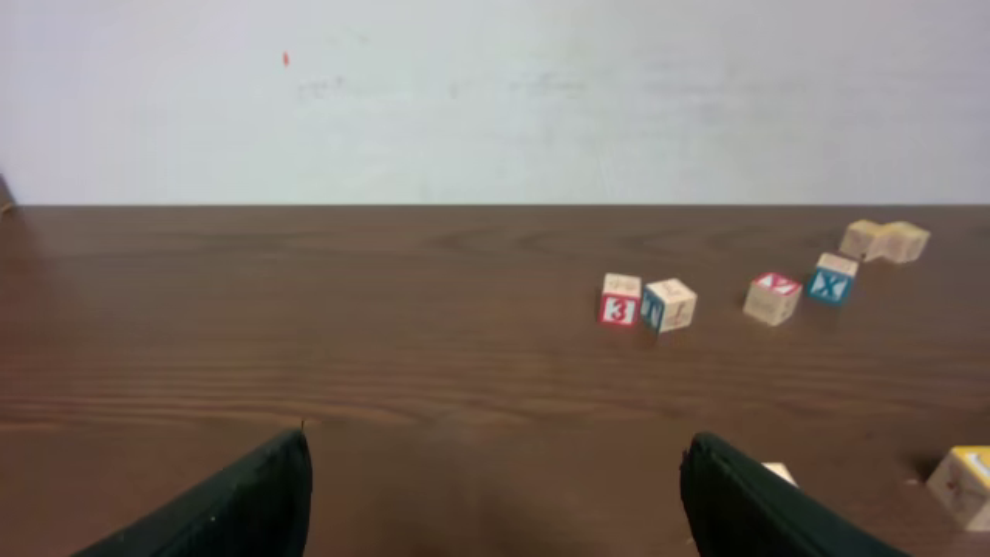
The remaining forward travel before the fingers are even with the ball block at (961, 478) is 12.1 cm.
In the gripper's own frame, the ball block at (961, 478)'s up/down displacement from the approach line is 13.9 cm down.
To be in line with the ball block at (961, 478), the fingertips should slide 24.5 cm right.
